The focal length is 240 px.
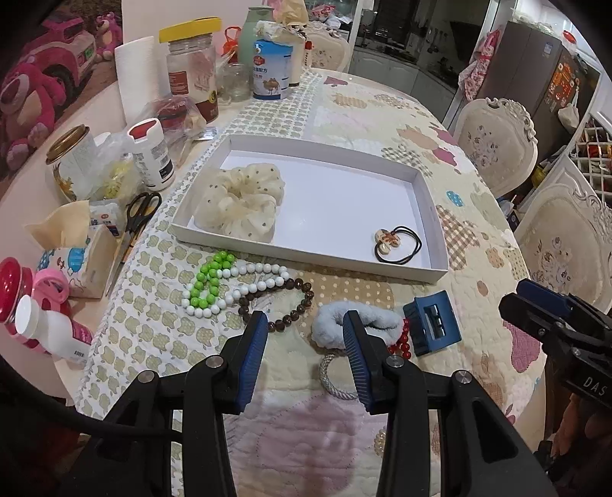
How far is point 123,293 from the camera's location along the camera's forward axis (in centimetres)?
21.5

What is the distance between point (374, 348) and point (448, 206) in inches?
15.29

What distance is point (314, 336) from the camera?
198 millimetres

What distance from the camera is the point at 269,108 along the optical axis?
0.485 metres

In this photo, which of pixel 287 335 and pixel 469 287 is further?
pixel 469 287

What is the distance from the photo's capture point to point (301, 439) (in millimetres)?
169

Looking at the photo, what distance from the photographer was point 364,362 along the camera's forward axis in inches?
3.15

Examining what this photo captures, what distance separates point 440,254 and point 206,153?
16.07 inches

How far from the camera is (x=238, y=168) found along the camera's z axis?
0.300 metres

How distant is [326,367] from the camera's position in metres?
0.210

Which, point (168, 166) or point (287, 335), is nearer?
point (287, 335)

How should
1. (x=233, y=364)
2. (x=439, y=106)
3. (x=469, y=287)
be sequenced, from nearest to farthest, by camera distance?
(x=233, y=364) < (x=469, y=287) < (x=439, y=106)

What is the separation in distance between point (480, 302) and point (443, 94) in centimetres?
273.3

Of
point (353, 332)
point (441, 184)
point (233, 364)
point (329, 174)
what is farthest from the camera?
point (441, 184)

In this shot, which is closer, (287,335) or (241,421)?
(241,421)

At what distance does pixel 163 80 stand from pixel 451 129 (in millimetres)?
2337

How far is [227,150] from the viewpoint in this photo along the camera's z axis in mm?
353

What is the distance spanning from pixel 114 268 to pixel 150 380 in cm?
25.6

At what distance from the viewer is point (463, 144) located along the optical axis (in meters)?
0.815

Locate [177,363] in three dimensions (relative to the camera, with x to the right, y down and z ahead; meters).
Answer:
(-0.127, 0.105, 0.190)

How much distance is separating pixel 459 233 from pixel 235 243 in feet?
1.141

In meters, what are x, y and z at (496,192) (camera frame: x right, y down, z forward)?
(0.741, -0.253, 0.669)

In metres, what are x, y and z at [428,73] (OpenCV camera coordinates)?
(1.553, -2.325, 1.992)
